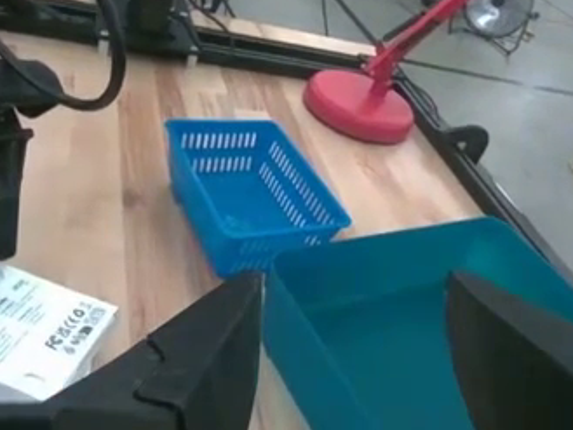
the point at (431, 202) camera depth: 25.0 in.
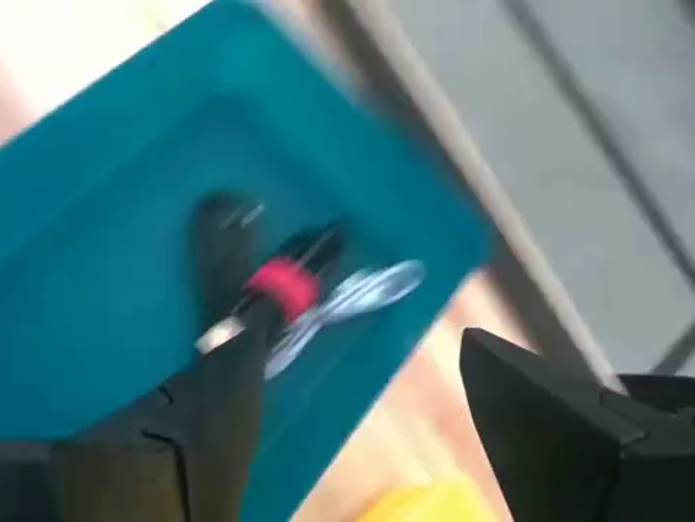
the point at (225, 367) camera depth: 3.2 in.
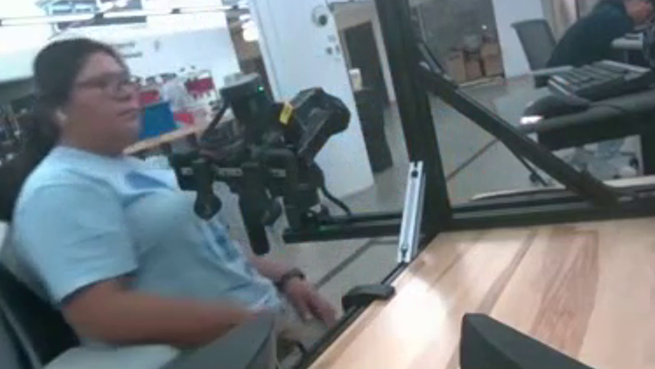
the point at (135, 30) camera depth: 167.7 in.
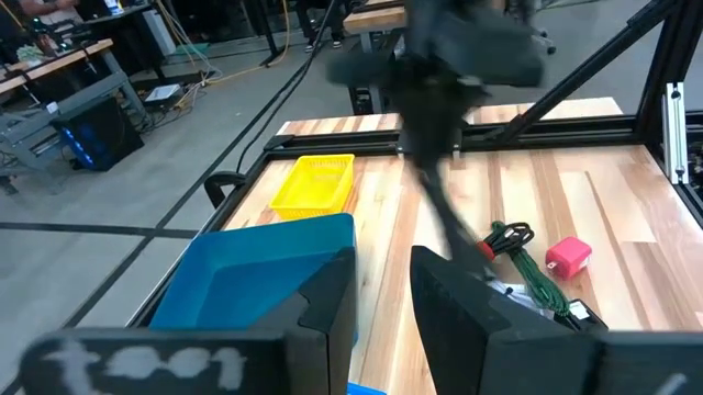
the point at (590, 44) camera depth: 118.7 in.
